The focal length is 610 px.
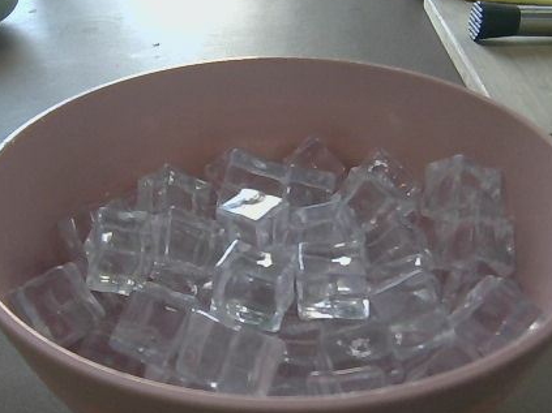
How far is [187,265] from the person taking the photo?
226mm

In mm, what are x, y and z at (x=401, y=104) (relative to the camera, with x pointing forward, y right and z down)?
(290, 59, -48)

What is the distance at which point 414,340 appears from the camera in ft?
0.63

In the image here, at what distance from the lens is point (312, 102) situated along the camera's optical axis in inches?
12.10

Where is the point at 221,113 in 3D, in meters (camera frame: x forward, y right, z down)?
(0.304, -0.027, -0.046)

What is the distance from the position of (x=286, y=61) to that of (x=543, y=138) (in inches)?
5.13

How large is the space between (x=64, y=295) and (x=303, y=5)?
552 mm

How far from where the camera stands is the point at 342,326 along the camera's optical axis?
7.94 inches

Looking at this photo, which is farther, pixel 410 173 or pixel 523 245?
pixel 410 173

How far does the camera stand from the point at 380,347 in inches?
7.56

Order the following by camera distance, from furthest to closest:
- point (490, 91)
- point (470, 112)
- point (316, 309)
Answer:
point (490, 91) > point (470, 112) > point (316, 309)

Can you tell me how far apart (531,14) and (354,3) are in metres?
0.22

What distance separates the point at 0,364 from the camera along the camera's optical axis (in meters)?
0.26

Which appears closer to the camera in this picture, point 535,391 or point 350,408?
point 350,408

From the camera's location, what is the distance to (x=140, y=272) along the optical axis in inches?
8.66

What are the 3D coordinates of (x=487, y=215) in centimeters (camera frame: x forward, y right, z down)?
(23.4, 8.1, 0.4)

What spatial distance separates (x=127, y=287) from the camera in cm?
21.4

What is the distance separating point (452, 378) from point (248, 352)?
0.07m

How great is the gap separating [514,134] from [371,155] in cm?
7.0

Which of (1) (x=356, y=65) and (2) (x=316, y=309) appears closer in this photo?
(2) (x=316, y=309)

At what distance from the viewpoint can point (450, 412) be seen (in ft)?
0.47

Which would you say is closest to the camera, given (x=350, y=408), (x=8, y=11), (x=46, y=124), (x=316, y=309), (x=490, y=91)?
(x=350, y=408)

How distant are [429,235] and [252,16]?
0.47 meters
